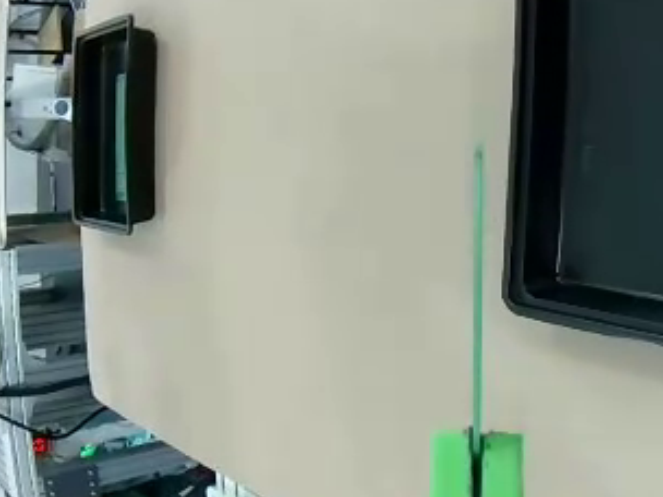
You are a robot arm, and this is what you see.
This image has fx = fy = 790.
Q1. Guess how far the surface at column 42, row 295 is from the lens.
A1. approximately 225.6 centimetres

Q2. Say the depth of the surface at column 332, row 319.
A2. approximately 50.5 centimetres

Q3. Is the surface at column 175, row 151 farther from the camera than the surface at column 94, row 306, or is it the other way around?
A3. the surface at column 94, row 306

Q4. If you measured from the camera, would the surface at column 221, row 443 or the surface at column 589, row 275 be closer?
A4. the surface at column 589, row 275

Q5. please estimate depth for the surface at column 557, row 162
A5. approximately 35.6 centimetres

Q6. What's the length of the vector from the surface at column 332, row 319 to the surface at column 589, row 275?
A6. approximately 19.6 centimetres

